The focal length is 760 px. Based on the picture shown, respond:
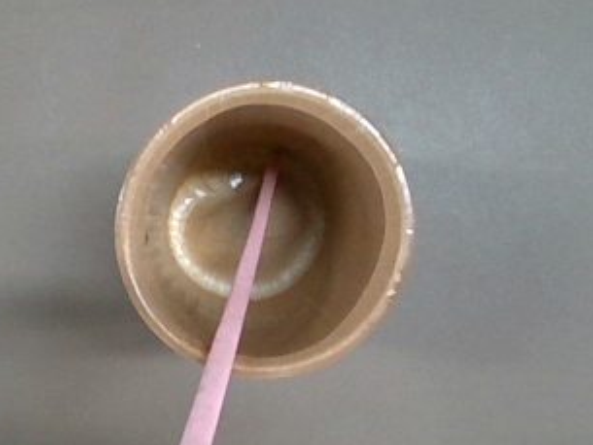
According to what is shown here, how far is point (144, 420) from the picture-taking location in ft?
1.06

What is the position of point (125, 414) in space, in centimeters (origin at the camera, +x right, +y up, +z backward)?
(-7.6, -8.6, -32.4)

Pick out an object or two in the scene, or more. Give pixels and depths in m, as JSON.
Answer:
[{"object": "chopstick", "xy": [210, 403], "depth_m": 0.182}]

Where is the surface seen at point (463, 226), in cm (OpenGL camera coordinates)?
(7.1, -0.2, -33.8)

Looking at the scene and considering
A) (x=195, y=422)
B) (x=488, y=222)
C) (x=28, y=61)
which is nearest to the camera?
(x=195, y=422)

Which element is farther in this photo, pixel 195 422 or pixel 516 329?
pixel 516 329

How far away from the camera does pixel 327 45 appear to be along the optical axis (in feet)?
1.09

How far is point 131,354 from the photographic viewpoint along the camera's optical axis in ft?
1.06

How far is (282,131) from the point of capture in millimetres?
248

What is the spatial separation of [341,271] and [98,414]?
0.14m

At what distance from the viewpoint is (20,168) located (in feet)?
1.04

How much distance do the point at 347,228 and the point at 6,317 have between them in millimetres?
160

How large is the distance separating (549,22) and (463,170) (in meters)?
0.07

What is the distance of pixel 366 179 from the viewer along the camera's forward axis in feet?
0.73

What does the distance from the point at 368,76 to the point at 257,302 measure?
0.11 meters

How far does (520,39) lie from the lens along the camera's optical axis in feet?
1.11

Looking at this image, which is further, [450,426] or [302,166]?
[450,426]

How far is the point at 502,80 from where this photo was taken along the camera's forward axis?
339 mm
